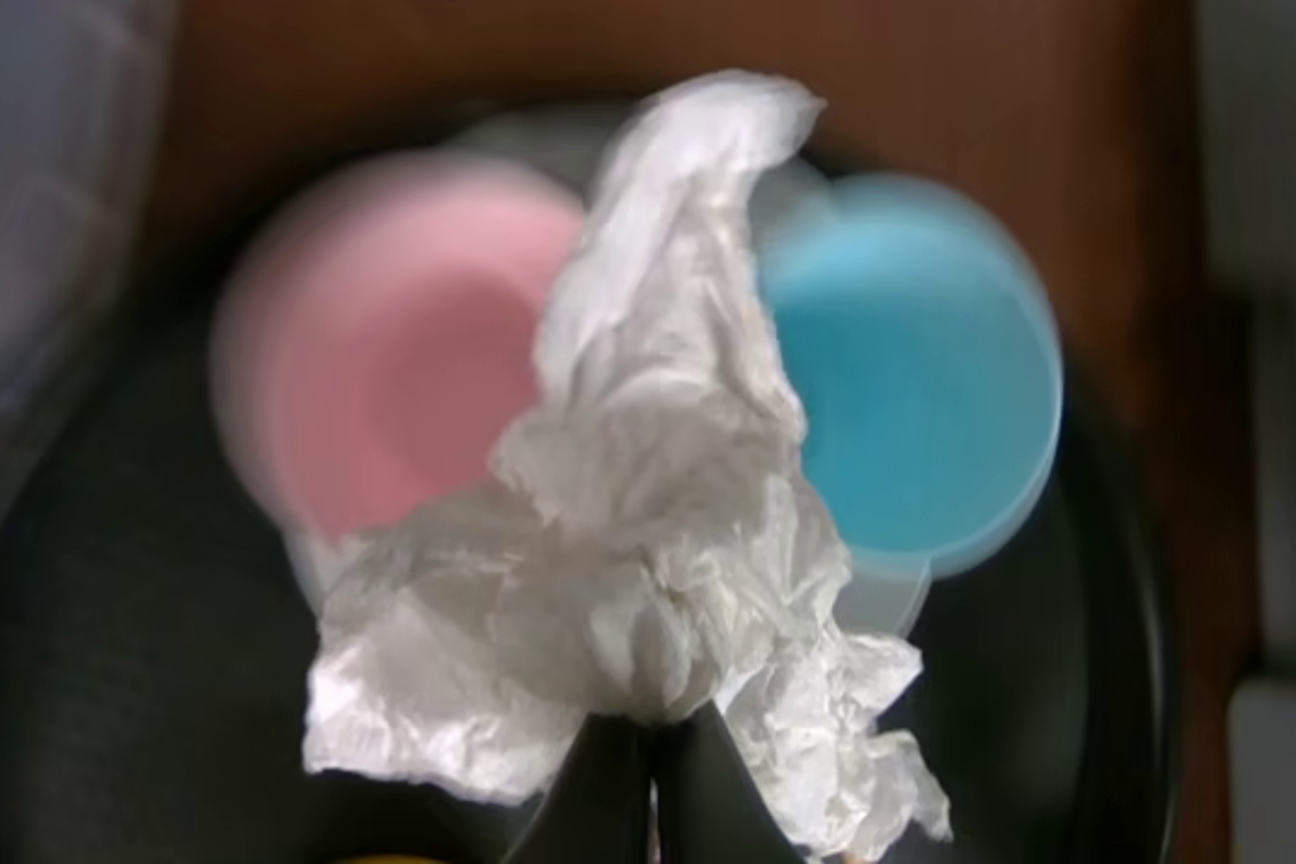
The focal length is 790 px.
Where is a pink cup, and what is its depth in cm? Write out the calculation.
Position in the image: (394, 282)
Endpoints: (327, 540), (431, 153)
Apparent span = √((431 - 327)² + (540 - 153)²) = 401 px
True span ≈ 11.0 cm
Depth = focal length · true span / apparent span = 790 · 11.0 / 401 = 21.7 cm
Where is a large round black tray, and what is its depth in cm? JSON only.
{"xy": [103, 632], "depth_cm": 20.1}
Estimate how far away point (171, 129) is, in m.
0.214
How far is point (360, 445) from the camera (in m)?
0.217
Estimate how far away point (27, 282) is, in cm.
20.1
